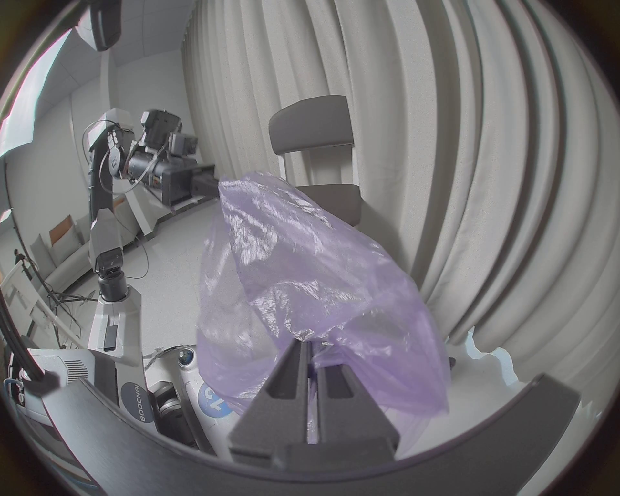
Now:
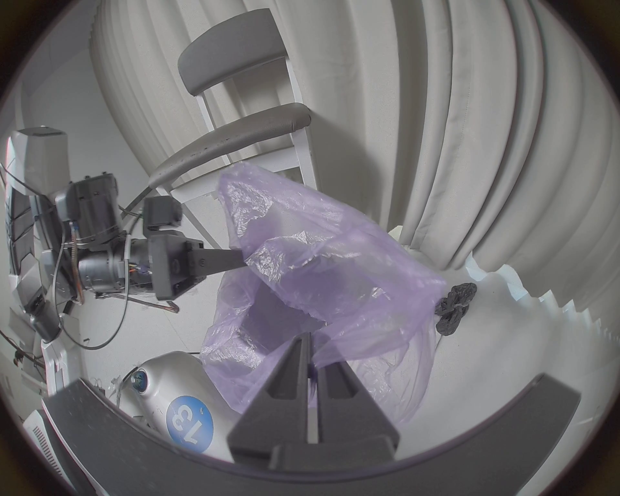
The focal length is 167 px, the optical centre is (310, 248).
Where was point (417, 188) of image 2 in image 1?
[430, 275]
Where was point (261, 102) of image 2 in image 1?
[327, 176]
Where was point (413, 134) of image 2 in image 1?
[434, 234]
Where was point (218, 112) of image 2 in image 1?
[292, 174]
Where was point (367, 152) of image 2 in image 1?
[399, 237]
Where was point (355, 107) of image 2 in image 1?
[396, 202]
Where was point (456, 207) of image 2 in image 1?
[457, 295]
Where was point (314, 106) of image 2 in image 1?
[365, 197]
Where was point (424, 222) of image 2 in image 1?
[432, 301]
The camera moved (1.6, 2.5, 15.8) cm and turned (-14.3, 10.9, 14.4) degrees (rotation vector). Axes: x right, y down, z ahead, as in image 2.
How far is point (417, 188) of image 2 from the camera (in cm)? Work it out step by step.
In image 1: (430, 275)
Lens distortion: too large to triangulate
Depth by eye ≈ 35.9 cm
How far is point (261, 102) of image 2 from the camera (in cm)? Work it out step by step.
In image 1: (327, 176)
Lens distortion: too large to triangulate
Depth by eye ≈ 49.9 cm
